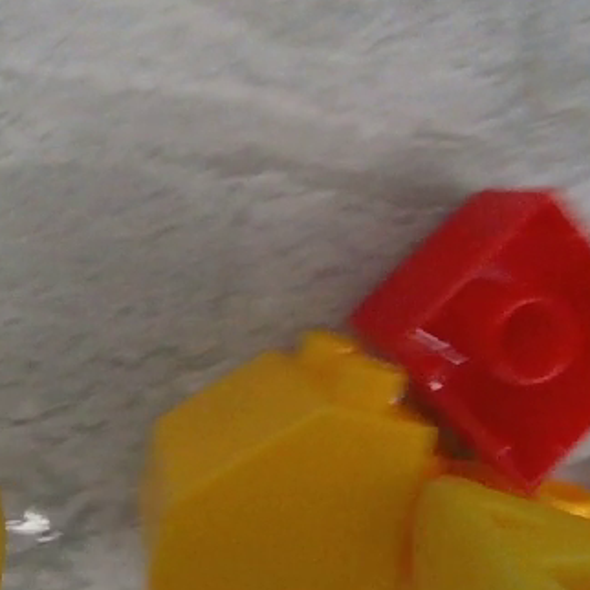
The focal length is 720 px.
Question: If this photo were printed on clear film and viewed from the back, would the yellow brick @ 290,491 be on the right or left of the red brick @ 513,334?
Answer: Right

Question: A mislabeled point sits on the red brick @ 513,334 although it was supposed to mark the yellow brick @ 290,491. Is the mistake an offset to the left or right?
Answer: Right

